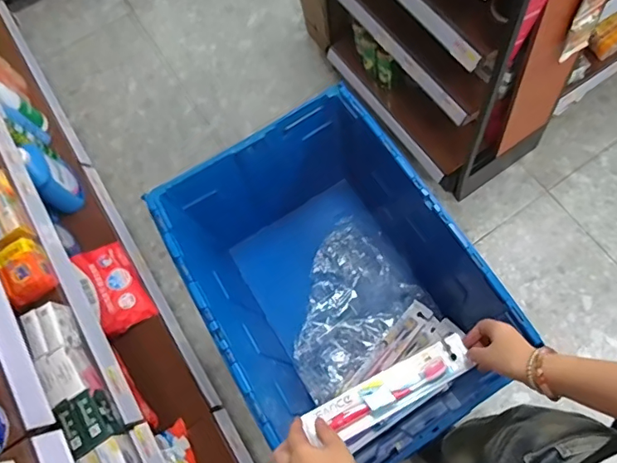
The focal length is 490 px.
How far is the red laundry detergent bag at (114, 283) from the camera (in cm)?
134.5
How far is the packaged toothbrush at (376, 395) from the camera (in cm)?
64.3
